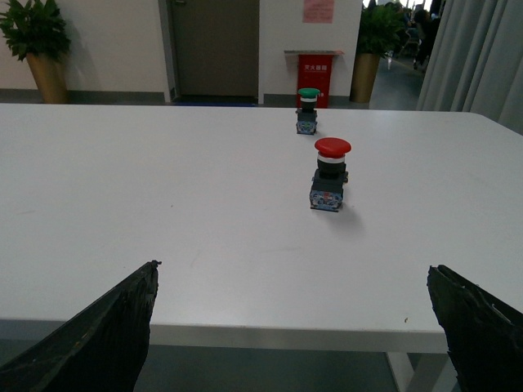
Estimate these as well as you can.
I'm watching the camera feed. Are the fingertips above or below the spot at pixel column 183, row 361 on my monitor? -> The fingertips appear above the spot at pixel column 183, row 361 in the picture.
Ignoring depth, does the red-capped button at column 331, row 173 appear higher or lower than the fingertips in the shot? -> The red-capped button at column 331, row 173 is higher in the shot.
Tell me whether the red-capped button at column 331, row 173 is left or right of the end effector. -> Hmm, right.
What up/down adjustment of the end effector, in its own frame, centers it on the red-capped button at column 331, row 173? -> Move the gripper 7.8cm down.
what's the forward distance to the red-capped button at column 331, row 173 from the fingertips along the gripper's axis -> About 23.5cm, forward only.
